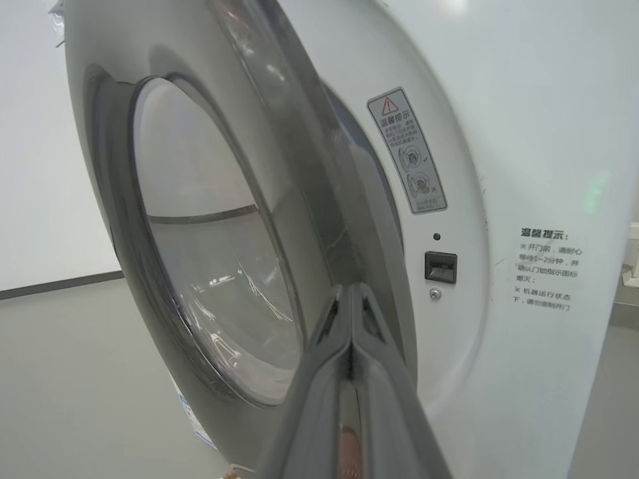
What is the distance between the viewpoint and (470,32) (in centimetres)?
18.0

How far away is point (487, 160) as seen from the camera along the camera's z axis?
19.8cm

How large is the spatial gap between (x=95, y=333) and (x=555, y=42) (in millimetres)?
1498

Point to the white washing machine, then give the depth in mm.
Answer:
[546,134], 169 mm

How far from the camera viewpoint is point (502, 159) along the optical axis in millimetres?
193

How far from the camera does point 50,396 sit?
969 mm

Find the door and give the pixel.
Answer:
(114, 200)

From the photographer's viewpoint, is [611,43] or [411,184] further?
[411,184]

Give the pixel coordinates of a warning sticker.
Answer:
(408,152)

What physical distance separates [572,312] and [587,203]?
6.6 cm

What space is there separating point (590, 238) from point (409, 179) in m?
0.11

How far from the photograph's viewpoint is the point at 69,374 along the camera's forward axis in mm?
1048

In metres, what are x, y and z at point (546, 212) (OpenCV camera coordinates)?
(0.130, -0.016, 0.182)

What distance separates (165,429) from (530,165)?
0.89m

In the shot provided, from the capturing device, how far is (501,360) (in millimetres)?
226

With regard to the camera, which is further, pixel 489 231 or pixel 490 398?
pixel 490 398

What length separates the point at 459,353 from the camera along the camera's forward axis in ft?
0.82

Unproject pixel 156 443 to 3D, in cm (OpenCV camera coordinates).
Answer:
(-37.3, 46.3, 71.8)

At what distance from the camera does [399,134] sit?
22.5cm

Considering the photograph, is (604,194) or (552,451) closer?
(604,194)
